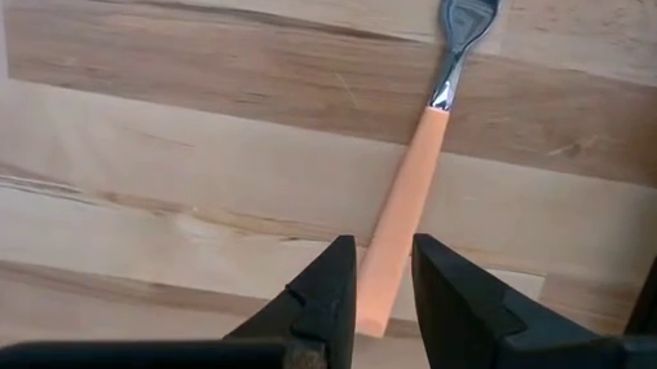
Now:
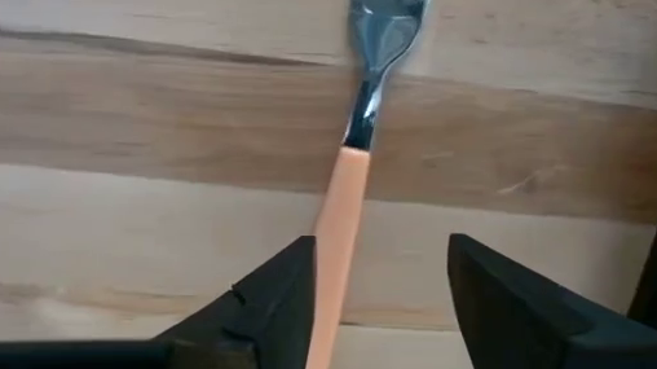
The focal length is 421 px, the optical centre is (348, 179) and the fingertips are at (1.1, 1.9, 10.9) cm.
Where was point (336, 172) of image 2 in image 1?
[420, 127]
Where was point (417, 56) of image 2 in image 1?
[490, 39]
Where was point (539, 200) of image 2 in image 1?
[580, 163]
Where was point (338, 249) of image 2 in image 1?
[415, 191]
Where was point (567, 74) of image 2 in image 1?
[611, 59]
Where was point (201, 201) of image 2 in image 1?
[309, 144]
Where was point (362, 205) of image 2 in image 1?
[438, 158]
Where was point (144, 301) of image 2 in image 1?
[255, 222]
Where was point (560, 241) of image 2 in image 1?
[595, 199]
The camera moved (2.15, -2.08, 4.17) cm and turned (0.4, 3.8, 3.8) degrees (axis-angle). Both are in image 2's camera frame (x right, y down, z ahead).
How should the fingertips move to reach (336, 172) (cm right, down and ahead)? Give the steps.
Match in image 1: (420, 127)
Lens distortion: small
Without the rotation = (420, 127) rotated by (-0.4, -3.8, -3.8) degrees = (388, 127)
Shift in x = 388 − 336 = 52 px
Pixels from centre = 388 − 348 = 40 px
Depth = (focal length × move right − pixels from centre × move ahead) ÷ shift = (421 × 2.15 − 40 × 4.17) ÷ 52 = (905.15 − 166.8) ÷ 52 = 738.35 ÷ 52 = 14.2 cm
Right of the camera = (x − centre x) × depth ÷ focal length = (336 − 348) × 14.2 ÷ 421 = -0.4 cm
Down from the camera = (y − centre y) × depth ÷ focal length = (172 − 179) × 14.2 ÷ 421 = -0.2 cm
From the fingertips = (right, down, depth) − fingertips = (-0.4, -0.2, 14.2) − (1.1, 1.9, 10.9) = (-1.5, -2.1, 3.3) cm
Would closing now pinch that exact spot? no
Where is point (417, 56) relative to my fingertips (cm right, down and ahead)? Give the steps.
Match in image 1: (490, 39)
Lens distortion: small
Without the rotation = (490, 39) rotated by (-0.4, -3.8, -3.8) degrees = (450, 37)
Shift in x = 450 − 417 = 33 px
Pixels from centre = 450 − 348 = 102 px
Depth = (focal length × move right − pixels from centre × move ahead) ÷ shift = (421 × 2.15 − 102 × 4.17) ÷ 33 = (905.15 − 425.34) ÷ 33 = 479.81 ÷ 33 = 14.5 cm
Right of the camera = (x − centre x) × depth ÷ focal length = (417 − 348) × 14.5 ÷ 421 = 2.4 cm
Down from the camera = (y − centre y) × depth ÷ focal length = (56 − 179) × 14.5 ÷ 421 = -4.2 cm
From the fingertips = (right, down, depth) − fingertips = (2.4, -4.2, 14.5) − (1.1, 1.9, 10.9) = (1.3, -6.1, 3.6) cm
Would closing now pinch that exact spot? no
